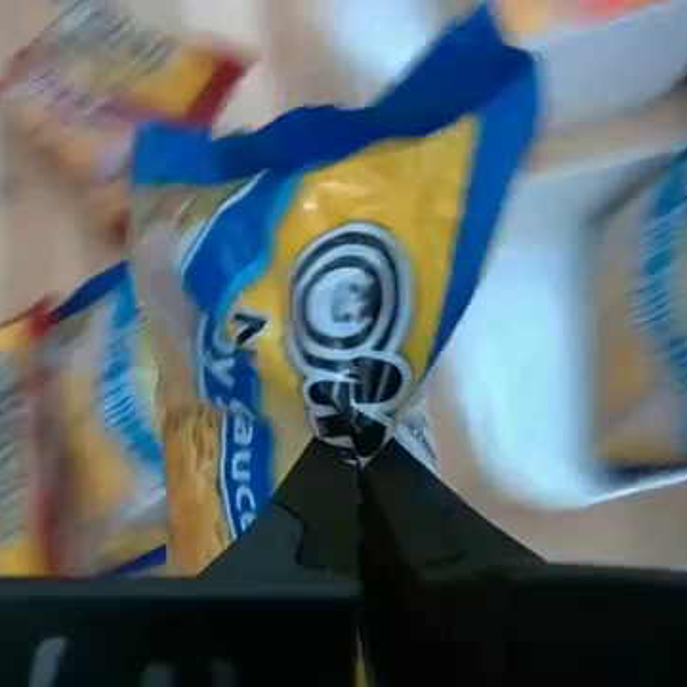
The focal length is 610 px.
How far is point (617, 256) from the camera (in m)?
0.268
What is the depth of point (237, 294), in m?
0.108
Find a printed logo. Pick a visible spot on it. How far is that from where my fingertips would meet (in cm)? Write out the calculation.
Where the fingertips would meet: pixel (339, 451), depth ~ 10.9 cm
Printed logo: pixel (352, 289), depth ~ 10.1 cm
Ahead = object depth - fingertip depth = 10.1 - 10.9 = -0.8 cm
Right of the fingertips ~ 0.1 cm
Down from the fingertips ~ -2.8 cm
Distance = sqrt(ahead**2 + right**2 + down**2) = sqrt((-0.8)**2 + 0.1**2 + (-2.8)**2) = 2.9 cm
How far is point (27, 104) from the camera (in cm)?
33.8
